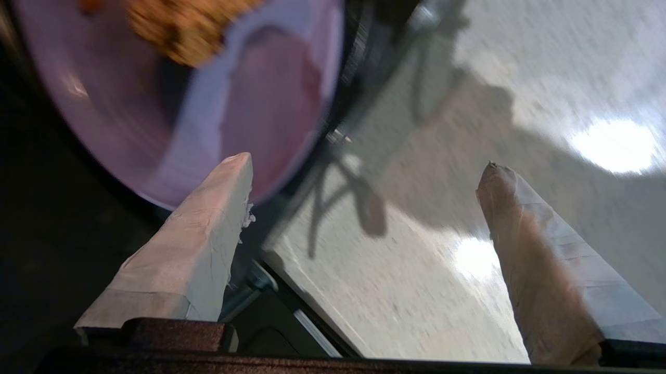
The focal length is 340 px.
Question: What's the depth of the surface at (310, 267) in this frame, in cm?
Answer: It's 26.9 cm away.

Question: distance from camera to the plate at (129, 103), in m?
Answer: That's 0.217 m.

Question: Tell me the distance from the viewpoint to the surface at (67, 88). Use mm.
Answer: 215 mm, roughly.

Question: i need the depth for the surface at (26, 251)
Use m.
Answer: It's about 0.231 m away.

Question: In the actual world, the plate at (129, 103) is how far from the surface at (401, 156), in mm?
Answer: Approximately 179 mm.

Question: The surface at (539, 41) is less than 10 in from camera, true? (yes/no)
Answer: Yes.

